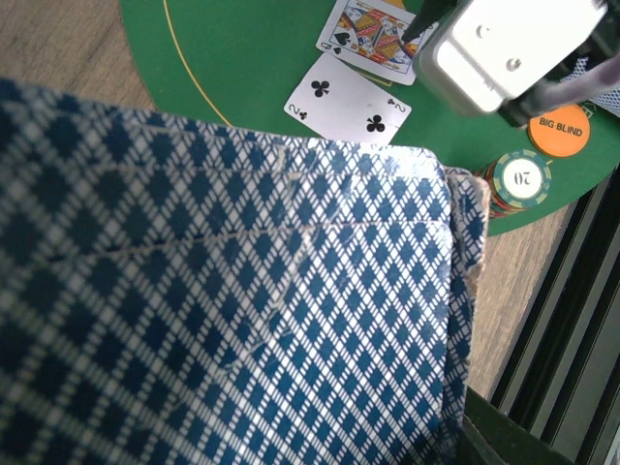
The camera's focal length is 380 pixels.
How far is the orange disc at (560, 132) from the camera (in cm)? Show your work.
Actual span ≈ 4.9 cm
Edge pixels: (533, 144), (588, 122)
Apparent span = sqrt((588 - 533)^2 + (144 - 122)^2) = 59 px
Depth = focal length * actual span / apparent span = 380 * 4.9 / 59 = 31.6 cm
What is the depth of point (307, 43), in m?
0.308
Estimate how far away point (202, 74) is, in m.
0.304
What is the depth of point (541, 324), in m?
0.292
